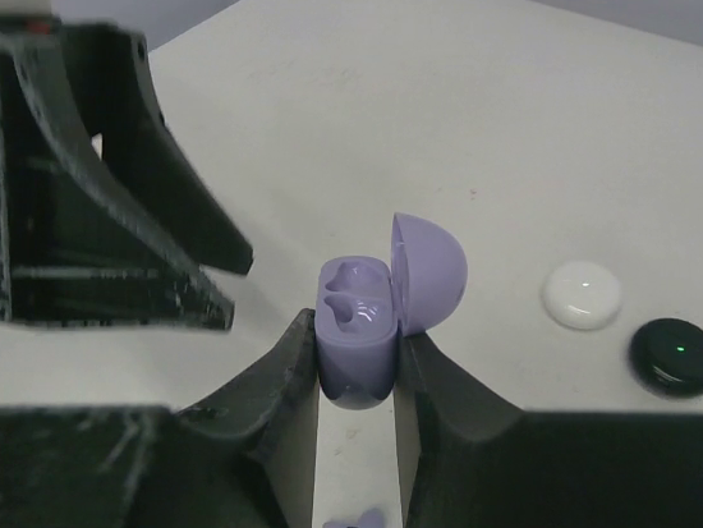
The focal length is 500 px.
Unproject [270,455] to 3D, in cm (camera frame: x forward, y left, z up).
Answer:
(6.1, 1.0, -2.4)

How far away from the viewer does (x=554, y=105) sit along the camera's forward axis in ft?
1.50

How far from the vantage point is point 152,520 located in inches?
1.42

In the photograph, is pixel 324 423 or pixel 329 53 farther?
pixel 329 53

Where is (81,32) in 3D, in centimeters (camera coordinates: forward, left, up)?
(19.3, 10.5, 9.0)

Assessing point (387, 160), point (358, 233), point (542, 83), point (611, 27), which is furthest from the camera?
point (611, 27)

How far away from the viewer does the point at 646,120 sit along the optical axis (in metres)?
0.43

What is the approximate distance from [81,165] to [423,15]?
537 mm

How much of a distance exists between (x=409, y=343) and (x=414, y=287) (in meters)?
0.01

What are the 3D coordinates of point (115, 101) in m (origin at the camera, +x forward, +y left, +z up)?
(0.222, 0.105, 0.072)

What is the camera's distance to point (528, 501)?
0.135ft

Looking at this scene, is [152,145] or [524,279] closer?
[152,145]

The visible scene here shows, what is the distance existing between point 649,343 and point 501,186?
0.17 meters

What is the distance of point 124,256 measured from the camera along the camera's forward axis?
18.7 centimetres

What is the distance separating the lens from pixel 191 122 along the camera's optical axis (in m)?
0.54

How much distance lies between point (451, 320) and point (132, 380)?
22.9cm

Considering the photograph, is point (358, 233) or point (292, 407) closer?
point (292, 407)

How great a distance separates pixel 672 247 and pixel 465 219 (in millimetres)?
148

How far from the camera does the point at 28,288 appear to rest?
0.601ft

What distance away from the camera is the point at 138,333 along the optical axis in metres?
0.38

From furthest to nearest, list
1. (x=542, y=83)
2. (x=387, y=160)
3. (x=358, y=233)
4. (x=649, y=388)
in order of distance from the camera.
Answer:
(x=542, y=83) > (x=387, y=160) > (x=358, y=233) > (x=649, y=388)

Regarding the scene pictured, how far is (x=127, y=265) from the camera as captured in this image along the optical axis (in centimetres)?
18.9

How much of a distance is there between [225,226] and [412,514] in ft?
0.59
